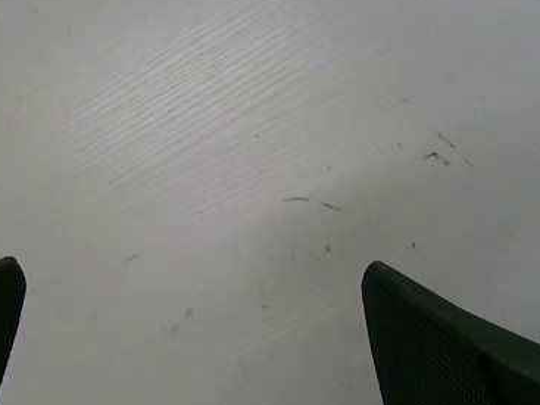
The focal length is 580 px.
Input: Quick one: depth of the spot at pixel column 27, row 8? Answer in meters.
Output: 0.382 m
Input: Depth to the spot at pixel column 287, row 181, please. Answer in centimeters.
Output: 36.4 cm
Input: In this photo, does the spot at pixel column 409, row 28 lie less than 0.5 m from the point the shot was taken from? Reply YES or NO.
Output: YES
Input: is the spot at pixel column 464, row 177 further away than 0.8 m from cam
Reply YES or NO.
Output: NO
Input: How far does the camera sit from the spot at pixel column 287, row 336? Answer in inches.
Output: 14.4 in
